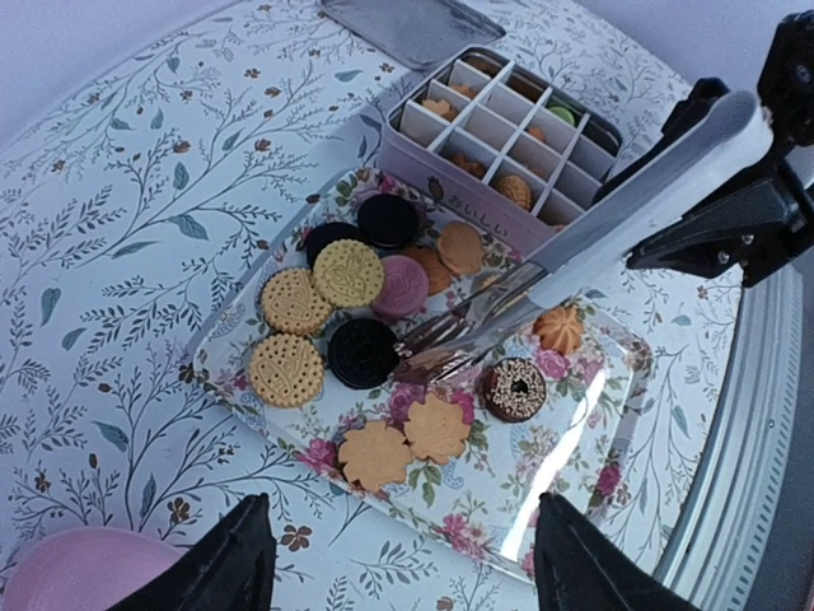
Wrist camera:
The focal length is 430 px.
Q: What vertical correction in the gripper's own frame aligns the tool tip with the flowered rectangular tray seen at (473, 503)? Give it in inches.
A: Move the gripper 5.7 in down.
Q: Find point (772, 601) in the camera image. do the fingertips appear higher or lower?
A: In the camera image, the fingertips appear higher than point (772, 601).
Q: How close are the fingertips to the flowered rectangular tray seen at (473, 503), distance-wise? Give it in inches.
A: About 7.5 in straight-line.
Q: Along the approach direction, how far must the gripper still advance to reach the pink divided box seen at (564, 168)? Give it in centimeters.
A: 29.3 cm along the approach axis.
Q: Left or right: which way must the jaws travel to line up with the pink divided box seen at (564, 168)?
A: Right, no doubt.
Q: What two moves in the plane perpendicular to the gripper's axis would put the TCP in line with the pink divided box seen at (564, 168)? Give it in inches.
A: You'd move 5.3 in right and 1.6 in up.
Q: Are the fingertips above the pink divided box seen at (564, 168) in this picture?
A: No.
